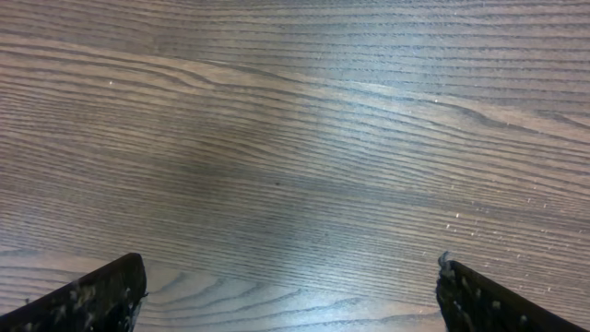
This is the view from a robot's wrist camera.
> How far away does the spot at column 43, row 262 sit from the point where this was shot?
24.2 cm.
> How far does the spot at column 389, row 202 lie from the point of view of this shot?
It's 22.6 cm away.
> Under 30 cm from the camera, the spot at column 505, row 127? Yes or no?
yes
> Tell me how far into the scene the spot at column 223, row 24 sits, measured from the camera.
Somewhere near 20.7 cm.
